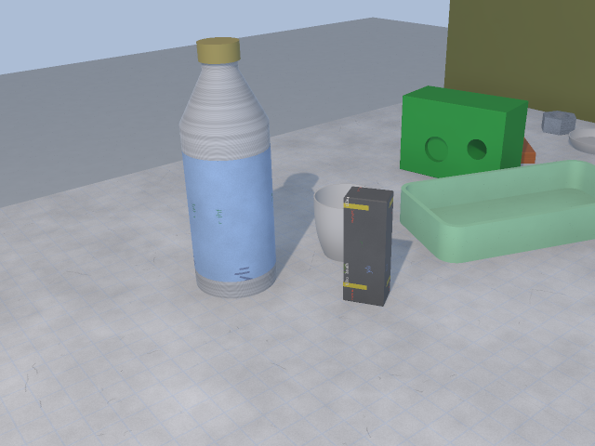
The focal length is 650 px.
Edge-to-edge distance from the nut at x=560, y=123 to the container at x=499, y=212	18.9cm
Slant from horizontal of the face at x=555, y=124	90°
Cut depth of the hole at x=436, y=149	0.6cm
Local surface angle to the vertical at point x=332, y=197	2°
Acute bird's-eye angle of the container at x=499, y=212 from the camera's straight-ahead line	74°
